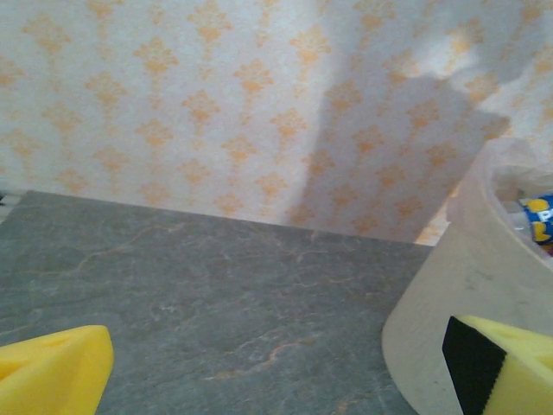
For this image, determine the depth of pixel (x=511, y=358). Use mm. Roughly 66 mm.
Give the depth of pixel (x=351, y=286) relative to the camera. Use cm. I'd estimate 62.1 cm.
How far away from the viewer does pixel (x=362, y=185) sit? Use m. Depth: 0.649 m.
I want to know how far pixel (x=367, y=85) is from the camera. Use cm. 52.3 cm from the camera.
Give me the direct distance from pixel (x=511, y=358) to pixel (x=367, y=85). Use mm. roughly 517 mm
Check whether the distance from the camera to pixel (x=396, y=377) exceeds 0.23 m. yes
